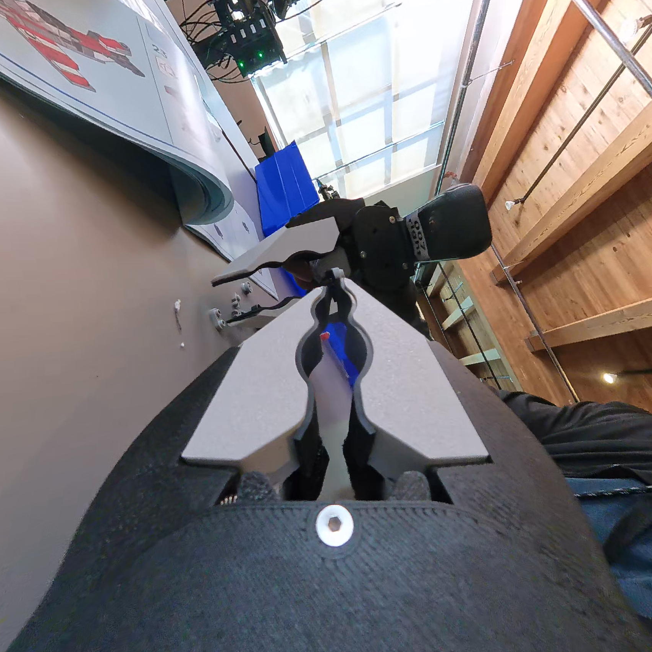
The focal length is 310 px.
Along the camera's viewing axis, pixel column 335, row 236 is 23.7 centimetres out.
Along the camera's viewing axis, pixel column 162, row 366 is 14.7 centimetres out.
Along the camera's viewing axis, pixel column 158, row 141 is 16.6 centimetres out.
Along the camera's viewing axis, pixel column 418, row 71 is 308.9 centimetres out.
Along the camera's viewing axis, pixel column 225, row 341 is 21.9 centimetres out.
